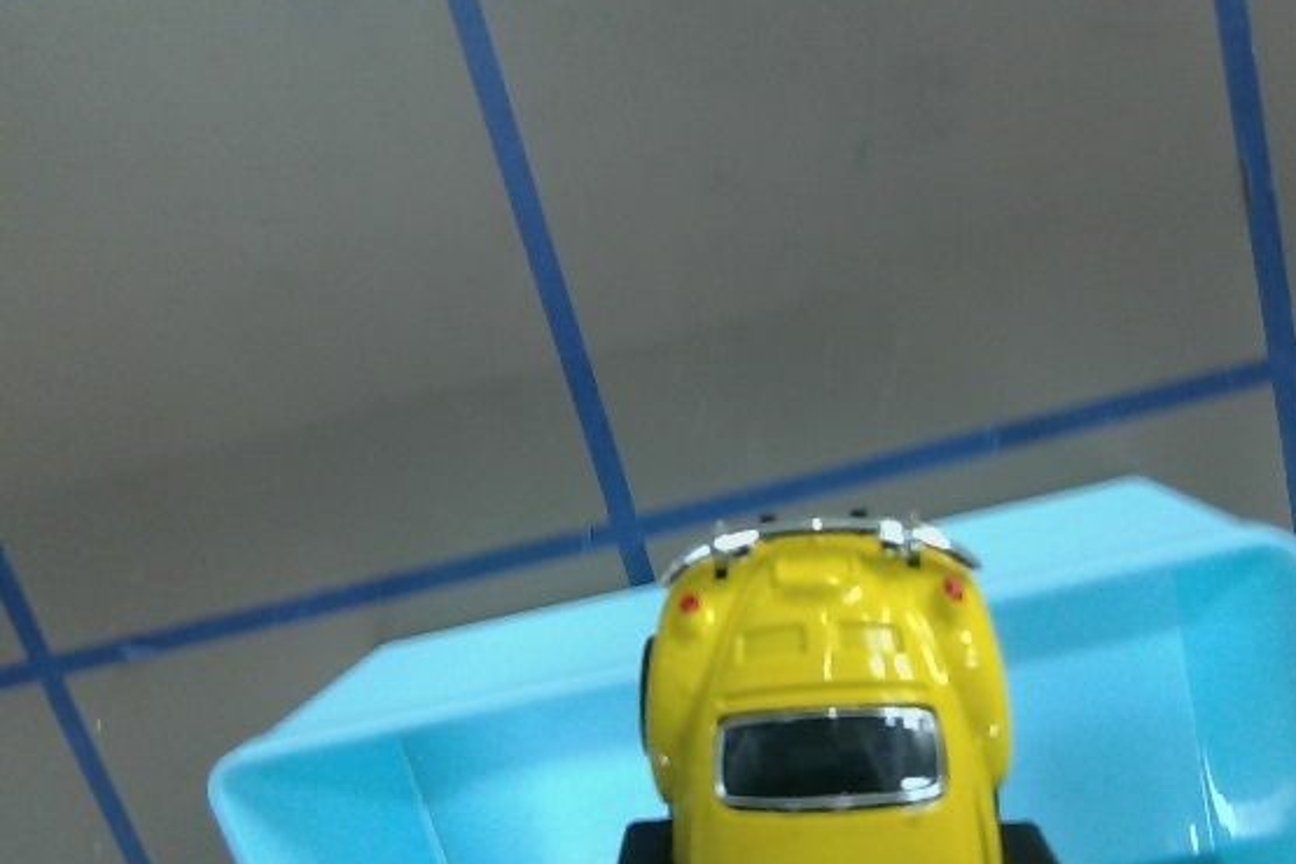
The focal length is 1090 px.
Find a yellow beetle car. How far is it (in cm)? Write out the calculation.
Position in the image: (827, 727)
Opposite edges: (657, 786), (998, 786)
Size in the image = 998 - 657 = 341 px
Real size: about 4.5 cm
Depth = focal length * real size / size in the image = 1090 * 4.5 / 341 = 14.4 cm
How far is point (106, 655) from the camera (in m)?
0.425
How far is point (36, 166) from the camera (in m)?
0.378
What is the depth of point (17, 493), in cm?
40.9
